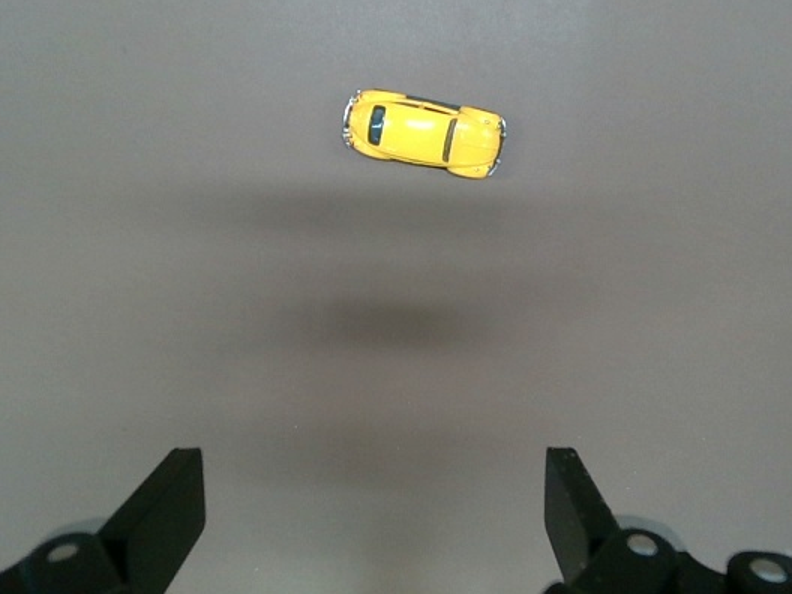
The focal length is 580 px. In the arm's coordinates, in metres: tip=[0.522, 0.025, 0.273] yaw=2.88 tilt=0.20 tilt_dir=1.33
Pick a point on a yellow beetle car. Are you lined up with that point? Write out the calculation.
Yellow beetle car: pixel (386, 125)
Where the gripper would land: (396, 219)
Offset right in the image ≈ -0.004 m
Offset up in the image ≈ 0.070 m
Image right, in the arm's axes = (cos(yaw), sin(yaw)) = (cos(2.88), sin(2.88)) = (-0.966, 0.259)
Image up, in the arm's axes = (-sin(yaw), cos(yaw)) = (-0.259, -0.966)
Move = offset right × image right + offset up × image up = -0.004 × (-0.966, 0.259) + 0.070 × (-0.259, -0.966) = (-0.014, -0.069) m
Target = tip + move = (0.522, 0.025) + (-0.014, -0.069) = (0.508, -0.044) m
Distance to move = √((-0.014)² + (-0.069)²) = 0.070 m
Lined up (within 0.02 m)? 0.070 ≥ 0.02, so no
